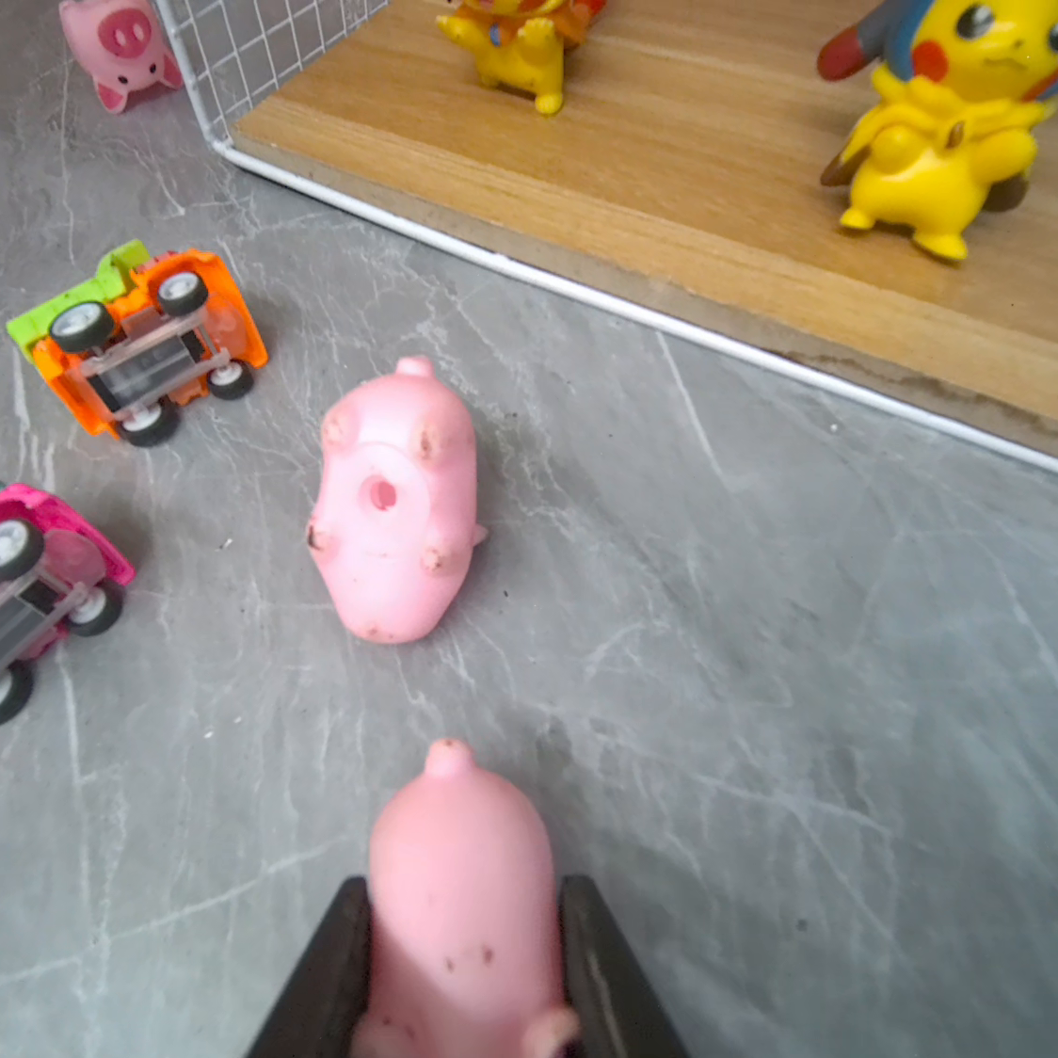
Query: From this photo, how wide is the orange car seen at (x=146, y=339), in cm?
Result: 4.7
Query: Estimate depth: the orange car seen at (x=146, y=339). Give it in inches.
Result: 5.7
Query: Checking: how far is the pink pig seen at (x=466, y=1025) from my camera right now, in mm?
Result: 77
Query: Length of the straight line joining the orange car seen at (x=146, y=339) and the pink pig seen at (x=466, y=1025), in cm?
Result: 14.0
